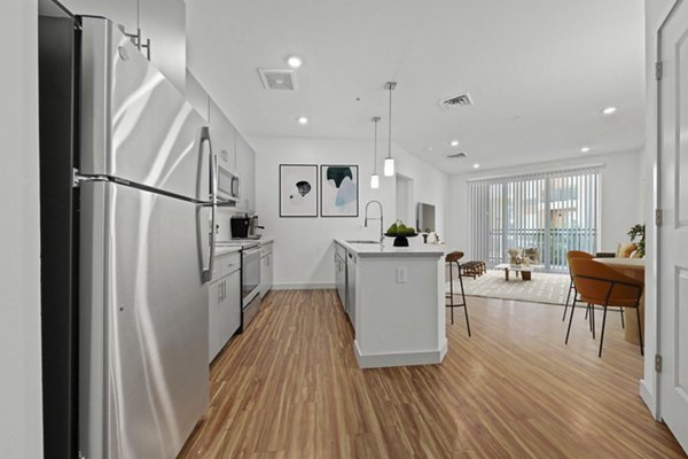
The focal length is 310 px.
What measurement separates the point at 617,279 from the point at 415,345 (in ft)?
6.50

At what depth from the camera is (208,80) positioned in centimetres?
360

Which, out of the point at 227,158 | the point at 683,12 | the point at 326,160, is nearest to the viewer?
the point at 683,12

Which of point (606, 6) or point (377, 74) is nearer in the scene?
point (606, 6)

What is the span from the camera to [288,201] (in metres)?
5.82

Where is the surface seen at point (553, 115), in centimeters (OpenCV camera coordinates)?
(321, -175, 476)

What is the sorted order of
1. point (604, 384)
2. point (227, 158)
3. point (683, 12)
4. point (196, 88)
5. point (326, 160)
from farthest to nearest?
point (326, 160), point (227, 158), point (196, 88), point (604, 384), point (683, 12)

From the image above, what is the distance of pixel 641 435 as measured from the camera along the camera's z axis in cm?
169

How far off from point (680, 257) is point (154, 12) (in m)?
3.09

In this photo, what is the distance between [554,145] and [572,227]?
8.37 feet

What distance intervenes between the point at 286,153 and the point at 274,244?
1.73m

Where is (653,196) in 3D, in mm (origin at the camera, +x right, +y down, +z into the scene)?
(1890, -200, 1897)

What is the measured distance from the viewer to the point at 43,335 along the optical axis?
0.94m

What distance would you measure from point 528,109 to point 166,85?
15.8ft

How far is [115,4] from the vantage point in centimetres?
137

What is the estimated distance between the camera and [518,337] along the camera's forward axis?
3.20m

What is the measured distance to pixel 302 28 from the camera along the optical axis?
268 centimetres

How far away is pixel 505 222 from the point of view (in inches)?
344

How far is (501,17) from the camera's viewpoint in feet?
8.28

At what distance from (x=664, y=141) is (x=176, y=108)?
2637mm

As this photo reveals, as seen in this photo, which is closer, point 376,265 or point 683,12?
point 683,12

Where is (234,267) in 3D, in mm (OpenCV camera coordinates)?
(-1090, 382, 3088)

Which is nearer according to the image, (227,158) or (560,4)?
(560,4)
